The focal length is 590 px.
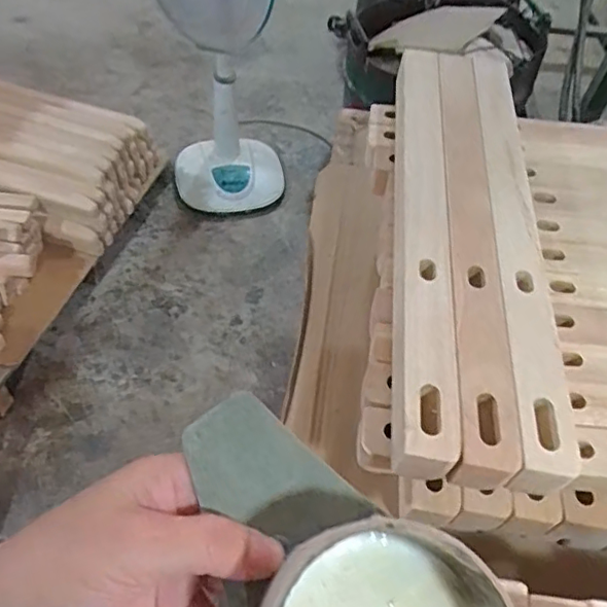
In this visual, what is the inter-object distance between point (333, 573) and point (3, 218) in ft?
4.60

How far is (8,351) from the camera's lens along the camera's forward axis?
4.611 ft

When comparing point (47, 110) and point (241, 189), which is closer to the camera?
point (47, 110)

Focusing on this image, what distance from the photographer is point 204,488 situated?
23.2cm

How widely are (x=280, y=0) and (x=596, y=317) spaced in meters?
2.10

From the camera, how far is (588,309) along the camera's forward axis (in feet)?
1.49

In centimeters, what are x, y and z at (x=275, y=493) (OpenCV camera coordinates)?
(-1.1, 7.5, 23.4)

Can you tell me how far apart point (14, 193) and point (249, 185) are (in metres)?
0.65

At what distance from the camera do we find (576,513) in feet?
1.30

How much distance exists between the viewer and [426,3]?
1.87 m

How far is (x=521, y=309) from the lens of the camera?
1.304 ft

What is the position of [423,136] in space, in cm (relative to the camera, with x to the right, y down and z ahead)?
(10.3, -14.4, 51.2)

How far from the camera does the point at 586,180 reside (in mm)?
539

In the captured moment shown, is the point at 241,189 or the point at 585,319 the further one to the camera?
the point at 241,189

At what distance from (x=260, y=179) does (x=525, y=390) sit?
5.010 ft

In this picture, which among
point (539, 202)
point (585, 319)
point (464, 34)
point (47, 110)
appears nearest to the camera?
point (585, 319)

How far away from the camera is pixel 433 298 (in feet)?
1.31

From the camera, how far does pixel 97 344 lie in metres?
1.49

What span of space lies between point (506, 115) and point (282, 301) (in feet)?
3.63

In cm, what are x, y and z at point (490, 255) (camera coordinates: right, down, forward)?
(13.3, -3.4, 42.4)

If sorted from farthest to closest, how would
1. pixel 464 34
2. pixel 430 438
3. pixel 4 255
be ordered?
pixel 464 34 > pixel 4 255 > pixel 430 438

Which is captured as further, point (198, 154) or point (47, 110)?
point (198, 154)

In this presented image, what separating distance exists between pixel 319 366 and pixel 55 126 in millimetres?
1213
